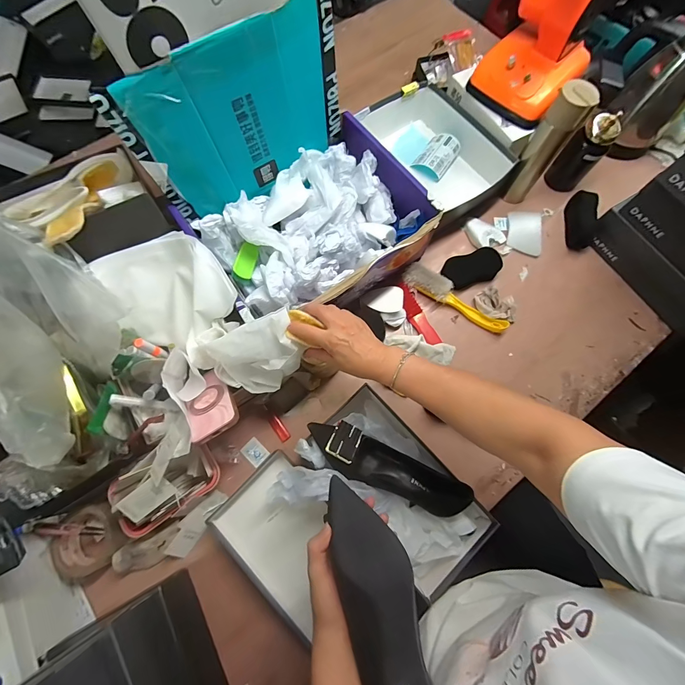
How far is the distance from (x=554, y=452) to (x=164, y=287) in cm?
59.4

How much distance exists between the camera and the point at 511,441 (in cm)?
34.8

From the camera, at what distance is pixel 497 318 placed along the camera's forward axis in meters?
0.672

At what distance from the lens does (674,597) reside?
0.205 meters

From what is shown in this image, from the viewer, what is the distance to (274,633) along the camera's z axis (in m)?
0.557

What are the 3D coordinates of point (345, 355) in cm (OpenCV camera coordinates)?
(0.4, 1.7, 44.3)

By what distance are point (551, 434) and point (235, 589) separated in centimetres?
55.6

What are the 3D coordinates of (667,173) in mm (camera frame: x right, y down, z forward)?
(540, -281, 546)

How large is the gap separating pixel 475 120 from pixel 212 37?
56.5 cm

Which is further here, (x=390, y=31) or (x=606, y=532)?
(x=390, y=31)

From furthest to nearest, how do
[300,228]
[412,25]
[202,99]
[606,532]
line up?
[412,25], [300,228], [202,99], [606,532]

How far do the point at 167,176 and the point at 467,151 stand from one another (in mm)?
661

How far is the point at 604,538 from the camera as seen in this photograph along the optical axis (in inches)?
9.89

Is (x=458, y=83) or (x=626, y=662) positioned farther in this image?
(x=458, y=83)

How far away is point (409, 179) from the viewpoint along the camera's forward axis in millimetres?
605

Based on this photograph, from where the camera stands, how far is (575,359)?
0.665 metres

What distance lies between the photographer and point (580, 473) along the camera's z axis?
279 millimetres

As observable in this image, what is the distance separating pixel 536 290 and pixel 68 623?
1.019 meters

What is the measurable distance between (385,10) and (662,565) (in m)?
1.417

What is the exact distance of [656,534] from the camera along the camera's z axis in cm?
21.9

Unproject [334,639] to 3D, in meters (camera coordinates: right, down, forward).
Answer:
(-0.008, 0.315, 0.348)

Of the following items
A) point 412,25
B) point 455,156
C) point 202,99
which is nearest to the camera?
point 202,99

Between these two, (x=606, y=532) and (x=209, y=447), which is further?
(x=209, y=447)
